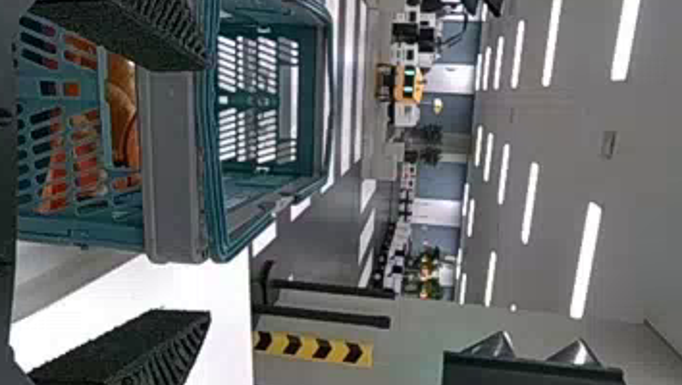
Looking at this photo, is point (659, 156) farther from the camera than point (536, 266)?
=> no
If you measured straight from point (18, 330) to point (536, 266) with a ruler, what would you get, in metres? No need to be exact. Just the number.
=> 6.1
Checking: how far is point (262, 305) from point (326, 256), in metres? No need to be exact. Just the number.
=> 2.2
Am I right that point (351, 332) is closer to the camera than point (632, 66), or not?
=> yes
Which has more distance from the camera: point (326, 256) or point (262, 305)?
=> point (326, 256)
